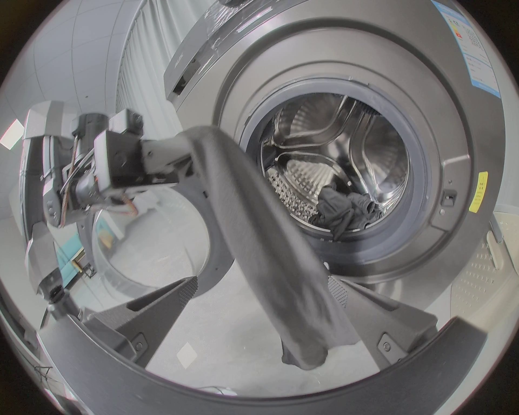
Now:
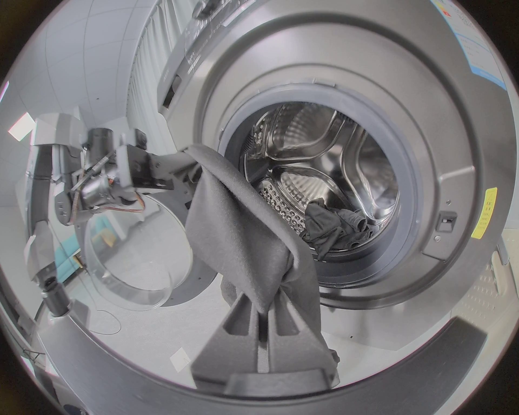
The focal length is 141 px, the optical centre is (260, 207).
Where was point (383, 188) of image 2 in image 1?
[385, 174]
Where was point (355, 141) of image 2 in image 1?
[361, 130]
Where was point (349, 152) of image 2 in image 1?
[355, 140]
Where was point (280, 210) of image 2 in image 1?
[288, 197]
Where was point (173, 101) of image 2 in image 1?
[185, 88]
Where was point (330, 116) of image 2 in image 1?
[337, 107]
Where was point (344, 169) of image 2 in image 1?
[351, 155]
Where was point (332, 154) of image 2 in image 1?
[338, 142]
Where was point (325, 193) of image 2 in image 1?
[330, 180]
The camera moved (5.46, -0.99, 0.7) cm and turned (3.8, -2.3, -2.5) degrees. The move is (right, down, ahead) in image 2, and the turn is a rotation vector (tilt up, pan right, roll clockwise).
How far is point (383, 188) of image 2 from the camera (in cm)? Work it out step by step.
In image 1: (385, 174)
Lens distortion: too large to triangulate
Depth ≈ 32.7 cm
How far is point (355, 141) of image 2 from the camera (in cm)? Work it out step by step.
In image 1: (361, 130)
Lens distortion: too large to triangulate
Depth ≈ 31.2 cm
